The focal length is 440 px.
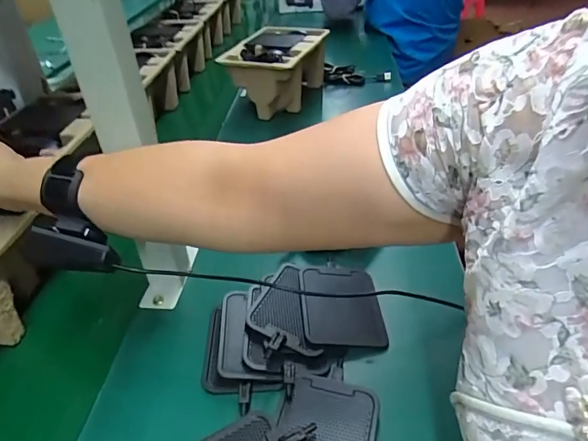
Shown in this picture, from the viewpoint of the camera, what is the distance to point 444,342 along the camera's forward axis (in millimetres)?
422

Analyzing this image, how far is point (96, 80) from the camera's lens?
34.6cm

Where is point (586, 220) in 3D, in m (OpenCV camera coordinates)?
(0.125, 0.000, 0.189)

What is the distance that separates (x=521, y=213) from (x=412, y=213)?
7.8cm

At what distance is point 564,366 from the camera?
7.83 inches

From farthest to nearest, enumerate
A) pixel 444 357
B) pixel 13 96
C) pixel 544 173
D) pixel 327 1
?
pixel 327 1, pixel 13 96, pixel 444 357, pixel 544 173

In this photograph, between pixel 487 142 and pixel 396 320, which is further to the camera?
pixel 396 320

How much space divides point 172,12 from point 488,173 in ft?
3.64

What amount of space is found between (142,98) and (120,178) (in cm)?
7.8

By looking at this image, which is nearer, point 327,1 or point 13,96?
point 13,96

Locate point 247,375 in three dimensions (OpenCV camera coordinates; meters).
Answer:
(-0.040, 0.133, 0.375)

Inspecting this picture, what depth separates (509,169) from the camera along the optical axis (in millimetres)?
208

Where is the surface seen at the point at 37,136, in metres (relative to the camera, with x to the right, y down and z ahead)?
(-0.347, -0.114, 0.586)

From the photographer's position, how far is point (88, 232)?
14.13 inches

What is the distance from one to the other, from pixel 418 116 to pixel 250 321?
25.3cm

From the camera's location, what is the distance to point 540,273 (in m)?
0.19

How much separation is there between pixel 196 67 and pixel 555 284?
3.354 feet

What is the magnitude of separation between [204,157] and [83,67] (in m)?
0.13

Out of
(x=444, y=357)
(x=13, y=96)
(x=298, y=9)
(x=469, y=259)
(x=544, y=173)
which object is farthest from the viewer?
(x=298, y=9)

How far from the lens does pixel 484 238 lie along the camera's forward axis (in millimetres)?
223

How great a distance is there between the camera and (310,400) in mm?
357

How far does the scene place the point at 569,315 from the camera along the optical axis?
196 millimetres

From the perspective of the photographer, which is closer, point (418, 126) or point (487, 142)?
point (487, 142)
